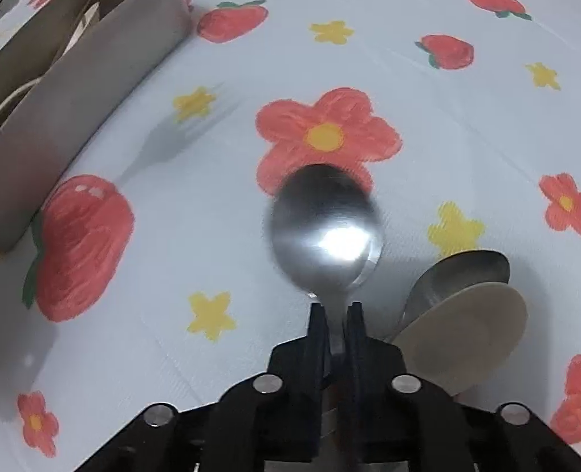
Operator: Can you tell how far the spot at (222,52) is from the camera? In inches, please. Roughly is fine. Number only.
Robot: 8
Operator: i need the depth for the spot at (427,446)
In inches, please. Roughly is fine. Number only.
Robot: 2
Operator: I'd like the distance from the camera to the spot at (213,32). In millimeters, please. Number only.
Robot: 202
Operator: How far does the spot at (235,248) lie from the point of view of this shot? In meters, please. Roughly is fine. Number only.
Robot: 0.15
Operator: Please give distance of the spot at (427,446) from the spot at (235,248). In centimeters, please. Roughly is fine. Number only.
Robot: 11
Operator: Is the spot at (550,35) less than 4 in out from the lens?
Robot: No
